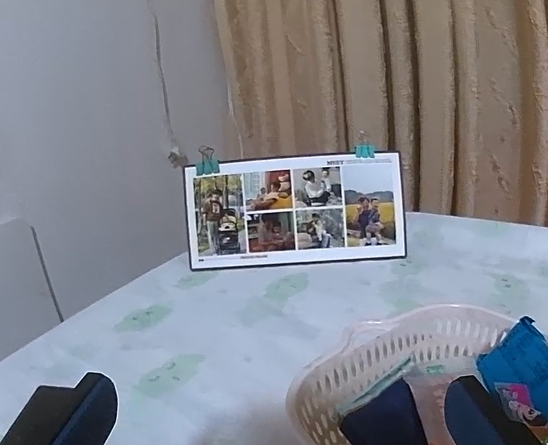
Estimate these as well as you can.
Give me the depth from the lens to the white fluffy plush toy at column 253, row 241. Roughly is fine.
no white fluffy plush toy visible
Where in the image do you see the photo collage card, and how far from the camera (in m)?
column 296, row 211, 0.53 m
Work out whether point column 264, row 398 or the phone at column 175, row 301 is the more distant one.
not in view
